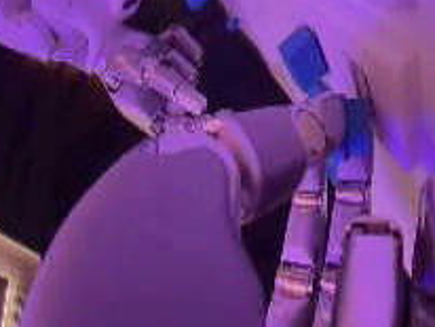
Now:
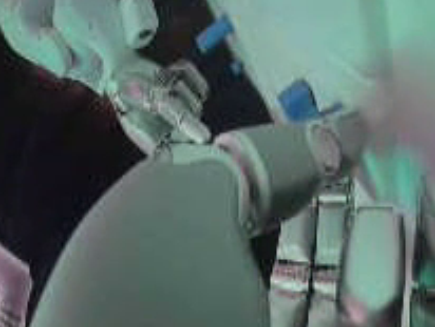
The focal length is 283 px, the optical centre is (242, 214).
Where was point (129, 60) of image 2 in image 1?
[116, 33]
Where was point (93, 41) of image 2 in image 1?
[76, 19]
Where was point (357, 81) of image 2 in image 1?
[376, 17]
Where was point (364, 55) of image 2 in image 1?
out of view
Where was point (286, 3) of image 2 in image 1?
out of view
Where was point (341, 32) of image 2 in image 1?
out of view
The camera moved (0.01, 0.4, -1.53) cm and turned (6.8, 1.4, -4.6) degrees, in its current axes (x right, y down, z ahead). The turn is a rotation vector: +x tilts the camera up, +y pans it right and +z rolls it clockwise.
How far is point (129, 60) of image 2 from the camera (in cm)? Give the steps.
Match in image 1: (116, 33)
Lens distortion: too large to triangulate
Depth: about 29.4 cm
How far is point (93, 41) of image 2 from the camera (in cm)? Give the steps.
Match in image 1: (76, 19)
Lens distortion: too large to triangulate
Depth: about 27.8 cm
